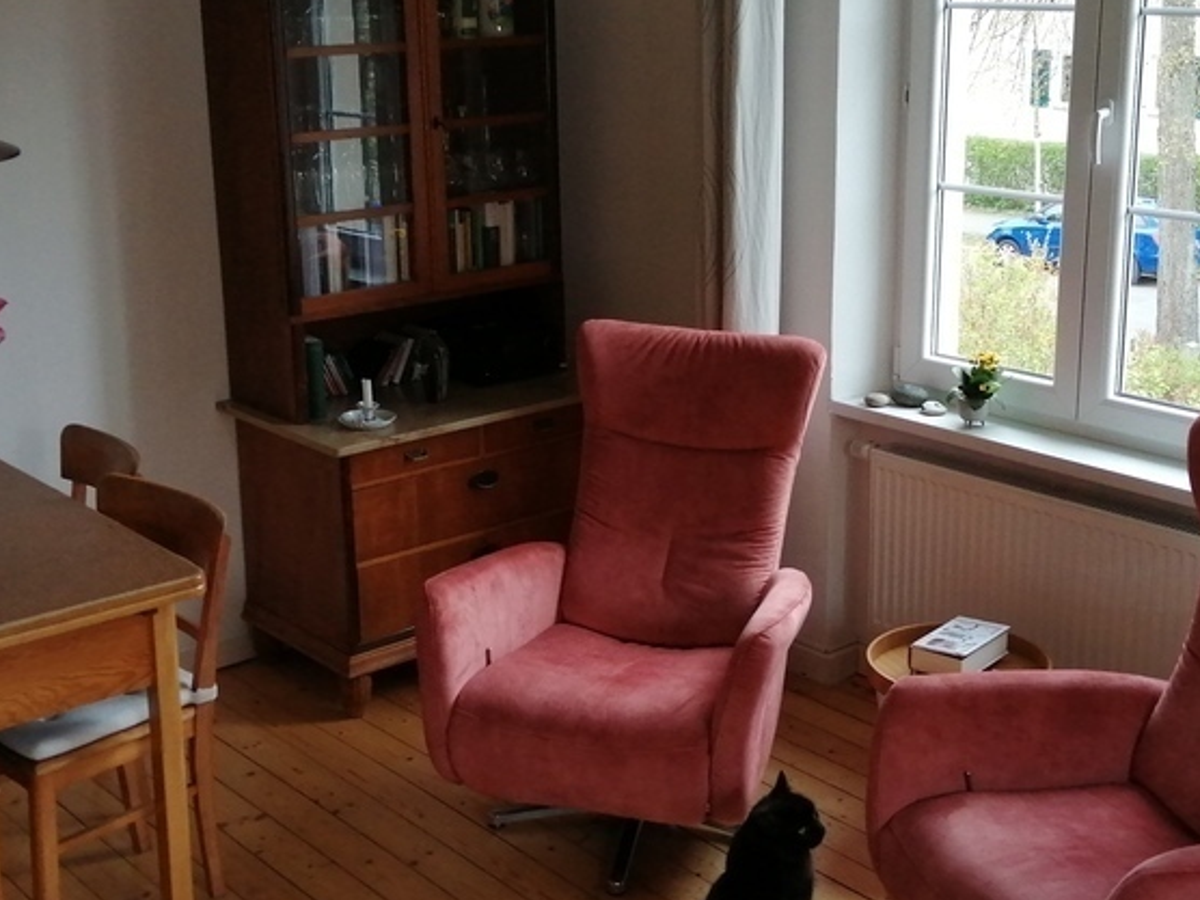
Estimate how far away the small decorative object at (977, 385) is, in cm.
416.1
